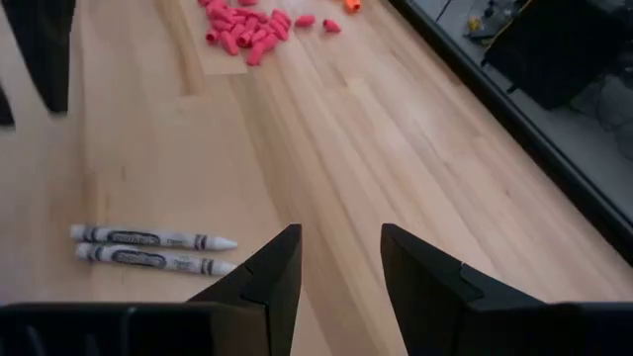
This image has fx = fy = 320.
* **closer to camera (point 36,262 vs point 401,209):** Point 36,262
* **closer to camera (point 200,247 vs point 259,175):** Point 200,247
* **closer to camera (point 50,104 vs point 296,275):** Point 296,275
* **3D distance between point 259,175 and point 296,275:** 159 millimetres
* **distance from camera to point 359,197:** 248 millimetres
